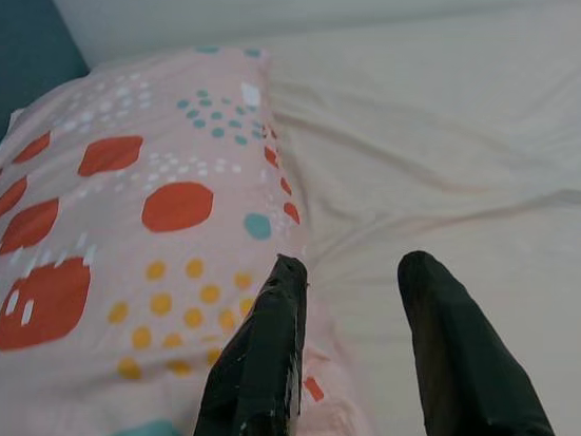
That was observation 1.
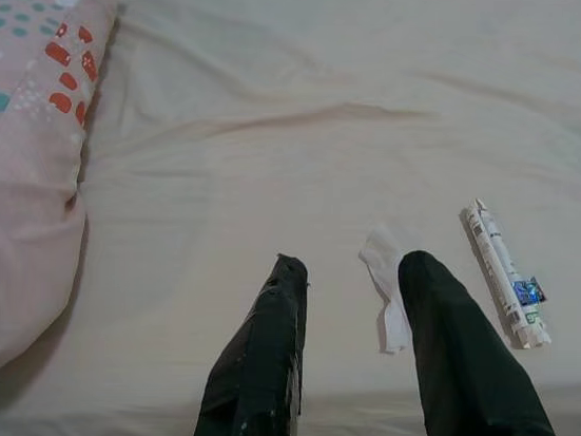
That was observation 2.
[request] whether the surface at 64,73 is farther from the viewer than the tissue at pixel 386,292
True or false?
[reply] true
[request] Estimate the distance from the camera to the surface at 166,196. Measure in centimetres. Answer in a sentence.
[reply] The surface at 166,196 is at a depth of 39.7 cm.
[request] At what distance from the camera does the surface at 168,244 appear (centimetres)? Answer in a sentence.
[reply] The surface at 168,244 sits 36.8 cm from the camera.
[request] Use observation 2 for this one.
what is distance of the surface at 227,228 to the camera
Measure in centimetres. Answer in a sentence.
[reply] The camera depth at the surface at 227,228 is 37.5 cm.
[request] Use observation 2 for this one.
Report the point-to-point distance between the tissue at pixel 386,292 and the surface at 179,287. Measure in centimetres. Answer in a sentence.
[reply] The vector from the tissue at pixel 386,292 to the surface at 179,287 has a length of 16.3 cm.
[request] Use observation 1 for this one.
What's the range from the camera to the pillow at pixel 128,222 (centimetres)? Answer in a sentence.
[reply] The distance between the lens and the pillow at pixel 128,222 is 26.6 cm.
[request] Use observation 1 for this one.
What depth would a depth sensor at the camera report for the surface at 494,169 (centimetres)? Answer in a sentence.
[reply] Relative to the camera, the surface at 494,169 sits at a depth of 43.3 cm.
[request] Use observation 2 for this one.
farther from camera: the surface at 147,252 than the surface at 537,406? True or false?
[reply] true
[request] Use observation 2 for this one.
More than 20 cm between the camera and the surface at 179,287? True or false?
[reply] true
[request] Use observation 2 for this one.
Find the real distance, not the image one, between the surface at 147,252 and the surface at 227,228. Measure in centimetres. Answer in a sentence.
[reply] The real-world distance between the surface at 147,252 and the surface at 227,228 is approximately 6.9 cm.
